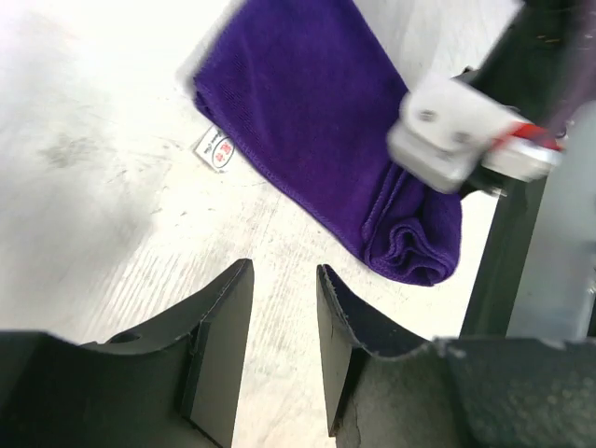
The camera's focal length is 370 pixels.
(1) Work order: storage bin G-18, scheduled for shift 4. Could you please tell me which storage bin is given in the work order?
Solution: The work order gives storage bin G-18.
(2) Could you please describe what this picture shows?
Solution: A gripper with two dark fingers is above a pale, shiny surface where a purple cloth with a small white tag lies partly folded, while blurry white and dark equipment is visible on the right.
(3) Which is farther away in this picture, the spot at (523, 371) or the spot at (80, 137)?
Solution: spot at (80, 137)
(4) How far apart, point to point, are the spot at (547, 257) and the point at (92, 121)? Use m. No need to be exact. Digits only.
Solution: 0.70
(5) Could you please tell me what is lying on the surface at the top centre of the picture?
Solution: It is a purple piece of cloth, partly folded or bunched up at one end.
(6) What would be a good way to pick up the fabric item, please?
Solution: Pinch a raised fold or an edge gently between the fingers and lift slowly so it doesn't snag or slip.
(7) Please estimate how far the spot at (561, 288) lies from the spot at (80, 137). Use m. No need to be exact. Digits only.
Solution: 0.82
